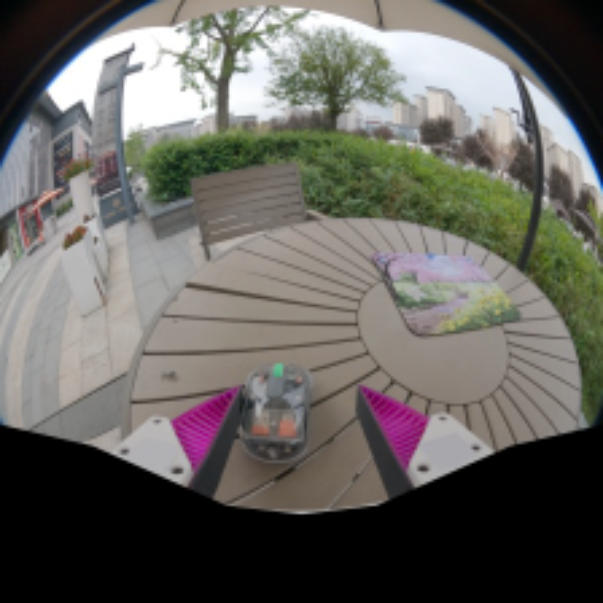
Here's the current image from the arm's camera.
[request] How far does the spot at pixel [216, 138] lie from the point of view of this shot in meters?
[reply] 2.572
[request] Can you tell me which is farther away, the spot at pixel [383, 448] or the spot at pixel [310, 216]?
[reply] spot at pixel [310, 216]
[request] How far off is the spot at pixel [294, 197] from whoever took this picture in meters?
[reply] 1.012
